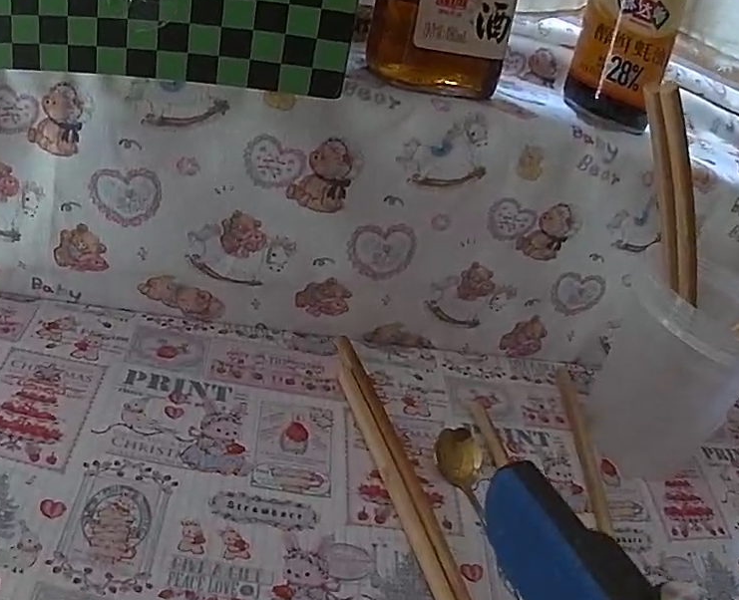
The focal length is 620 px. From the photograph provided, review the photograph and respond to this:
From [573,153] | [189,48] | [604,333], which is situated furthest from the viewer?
[604,333]

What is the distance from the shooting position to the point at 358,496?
0.864 feet

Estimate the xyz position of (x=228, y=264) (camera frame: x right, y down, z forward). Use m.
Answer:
(-0.073, -0.018, 0.311)

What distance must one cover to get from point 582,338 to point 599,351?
19 mm

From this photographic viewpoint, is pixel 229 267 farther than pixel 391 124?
Yes

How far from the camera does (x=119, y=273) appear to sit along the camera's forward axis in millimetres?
305

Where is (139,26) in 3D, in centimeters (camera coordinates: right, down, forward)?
(-9.1, -11.4, 22.2)

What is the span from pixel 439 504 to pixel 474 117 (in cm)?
18.4

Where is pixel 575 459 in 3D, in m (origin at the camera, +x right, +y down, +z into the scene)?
(0.117, 0.086, 0.319)

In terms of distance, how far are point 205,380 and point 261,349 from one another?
0.138ft

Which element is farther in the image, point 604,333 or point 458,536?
point 604,333

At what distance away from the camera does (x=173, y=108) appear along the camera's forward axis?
0.866ft

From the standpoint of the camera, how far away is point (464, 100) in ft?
0.98

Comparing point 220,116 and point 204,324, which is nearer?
point 220,116

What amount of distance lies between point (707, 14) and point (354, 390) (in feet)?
1.02

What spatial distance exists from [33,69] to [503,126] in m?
0.23

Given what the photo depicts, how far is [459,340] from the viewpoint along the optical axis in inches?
14.50

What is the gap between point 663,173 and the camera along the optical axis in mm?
232

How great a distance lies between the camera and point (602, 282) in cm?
35.9

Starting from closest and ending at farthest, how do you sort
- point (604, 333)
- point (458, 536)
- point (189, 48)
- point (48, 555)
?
point (48, 555) → point (189, 48) → point (458, 536) → point (604, 333)

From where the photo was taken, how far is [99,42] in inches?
8.77

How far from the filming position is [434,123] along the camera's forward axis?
29.0 cm

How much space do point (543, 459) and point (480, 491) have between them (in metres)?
0.05
